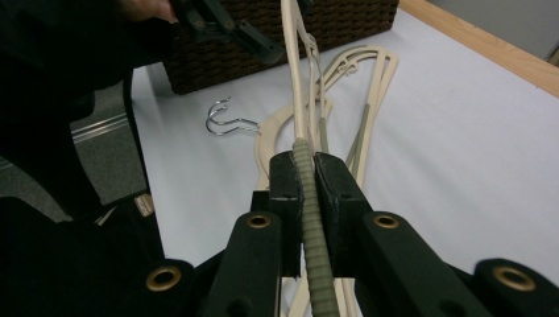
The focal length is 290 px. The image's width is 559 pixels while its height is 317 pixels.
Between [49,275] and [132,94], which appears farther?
[132,94]

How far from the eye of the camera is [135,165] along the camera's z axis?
1211 mm

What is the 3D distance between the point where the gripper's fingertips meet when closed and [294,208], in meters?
0.03

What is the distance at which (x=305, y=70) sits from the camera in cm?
43.6

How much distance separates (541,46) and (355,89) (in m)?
1.33

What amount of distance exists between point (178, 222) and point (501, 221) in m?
0.31

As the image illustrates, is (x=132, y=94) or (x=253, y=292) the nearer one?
(x=253, y=292)

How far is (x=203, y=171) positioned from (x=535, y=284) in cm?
30.7

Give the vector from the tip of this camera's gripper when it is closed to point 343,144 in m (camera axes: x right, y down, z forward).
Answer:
(0.067, -0.022, 0.226)

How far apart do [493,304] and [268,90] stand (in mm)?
381

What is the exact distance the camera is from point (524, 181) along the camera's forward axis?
28.9 centimetres

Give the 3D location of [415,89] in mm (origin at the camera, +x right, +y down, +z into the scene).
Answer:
(186, -94, 388)

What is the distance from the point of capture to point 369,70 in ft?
1.38

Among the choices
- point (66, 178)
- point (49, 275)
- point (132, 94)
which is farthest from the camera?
point (66, 178)

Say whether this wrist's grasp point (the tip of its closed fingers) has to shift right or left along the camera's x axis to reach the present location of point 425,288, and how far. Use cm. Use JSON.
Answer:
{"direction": "right", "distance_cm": 1.8}

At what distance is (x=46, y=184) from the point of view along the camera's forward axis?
0.48 meters

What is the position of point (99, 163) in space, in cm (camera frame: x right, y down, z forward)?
(-77.8, 2.2, 123.6)

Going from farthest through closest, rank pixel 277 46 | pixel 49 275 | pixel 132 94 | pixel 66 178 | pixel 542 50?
pixel 542 50
pixel 66 178
pixel 132 94
pixel 49 275
pixel 277 46

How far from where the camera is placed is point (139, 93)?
429 mm

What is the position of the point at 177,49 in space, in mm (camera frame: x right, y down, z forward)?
(-129, -138, 362)

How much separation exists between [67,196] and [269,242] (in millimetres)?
590

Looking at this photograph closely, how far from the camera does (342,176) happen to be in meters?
0.09

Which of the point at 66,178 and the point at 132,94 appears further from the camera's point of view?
the point at 66,178

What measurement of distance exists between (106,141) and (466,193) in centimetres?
142.8

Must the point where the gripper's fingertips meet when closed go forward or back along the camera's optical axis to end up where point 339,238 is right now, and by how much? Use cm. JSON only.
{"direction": "back", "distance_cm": 3.3}

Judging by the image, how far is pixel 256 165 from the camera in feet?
1.08

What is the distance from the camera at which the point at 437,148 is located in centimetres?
32.4
